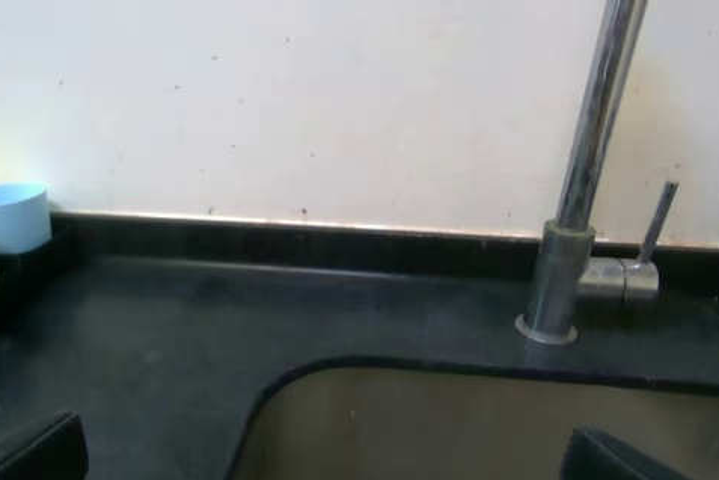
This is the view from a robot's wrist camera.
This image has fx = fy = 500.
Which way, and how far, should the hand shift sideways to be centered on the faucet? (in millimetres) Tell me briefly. 177 mm right, approximately.
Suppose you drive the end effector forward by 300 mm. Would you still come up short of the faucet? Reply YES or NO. NO
